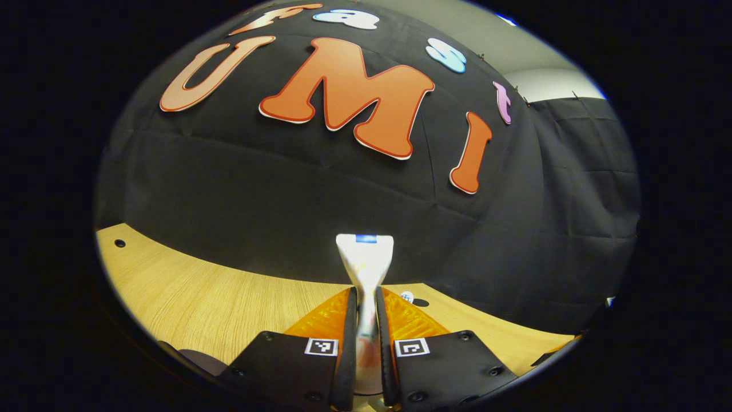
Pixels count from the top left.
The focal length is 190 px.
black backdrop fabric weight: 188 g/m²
Is the point @ 365,257 more than 80 mm from where the picture was taken? -> yes
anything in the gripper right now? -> Yes, a slim white item with a wide, flared end and a blue patch at its tip is between the fingers.
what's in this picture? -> A fisheye view of a gripper over a wooden table, with colorful cutout letters spelling "Fast UMI" on a black cloth backdrop behind it.
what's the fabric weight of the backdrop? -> 188 g/m²
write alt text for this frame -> Wrist-camera view of a two-finger gripper at a wood-look table in front of a black backdrop with big letters.
